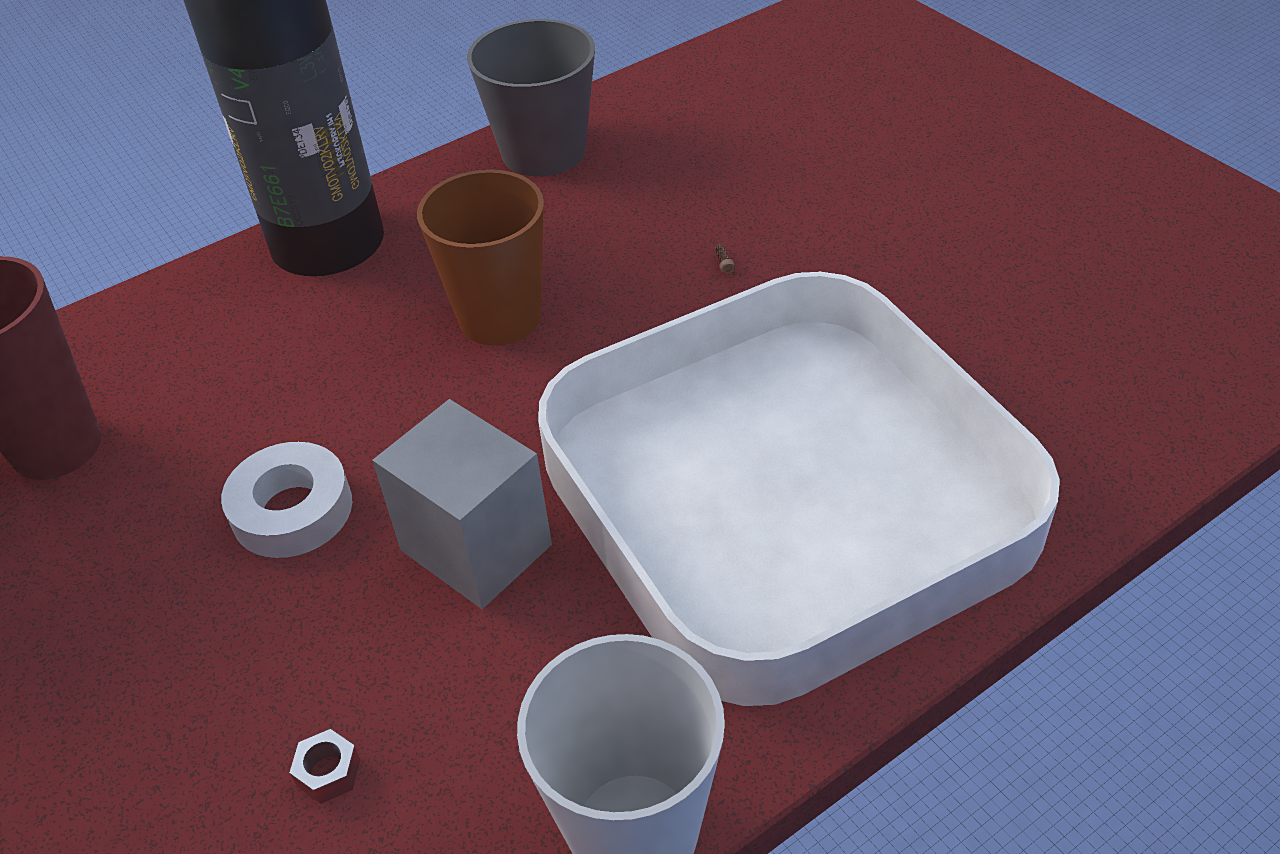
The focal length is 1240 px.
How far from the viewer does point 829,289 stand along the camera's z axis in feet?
2.376

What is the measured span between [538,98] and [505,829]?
472mm

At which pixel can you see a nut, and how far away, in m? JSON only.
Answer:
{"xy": [318, 752], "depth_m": 0.562}

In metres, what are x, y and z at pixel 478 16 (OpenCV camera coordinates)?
(-0.375, -0.954, 2.886)

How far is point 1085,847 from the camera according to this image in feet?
4.821

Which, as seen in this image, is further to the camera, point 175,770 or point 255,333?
point 255,333

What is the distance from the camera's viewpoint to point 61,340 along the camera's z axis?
2.152ft

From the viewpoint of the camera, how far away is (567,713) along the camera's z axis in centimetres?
50.4

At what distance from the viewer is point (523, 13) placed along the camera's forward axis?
288.5 centimetres

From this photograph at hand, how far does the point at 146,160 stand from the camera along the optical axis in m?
2.551

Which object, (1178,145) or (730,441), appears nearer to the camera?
(730,441)

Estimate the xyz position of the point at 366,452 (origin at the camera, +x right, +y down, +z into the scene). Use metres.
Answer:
(-0.153, 0.014, 0.695)

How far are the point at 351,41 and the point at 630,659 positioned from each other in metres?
2.617

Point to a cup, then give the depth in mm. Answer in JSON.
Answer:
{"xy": [493, 270], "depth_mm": 697}

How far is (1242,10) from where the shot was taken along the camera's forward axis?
273.2cm

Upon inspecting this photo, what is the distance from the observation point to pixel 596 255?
80.3 cm

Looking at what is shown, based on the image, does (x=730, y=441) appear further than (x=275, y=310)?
No

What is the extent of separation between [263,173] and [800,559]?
1.302 feet

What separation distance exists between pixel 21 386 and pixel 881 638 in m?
0.451
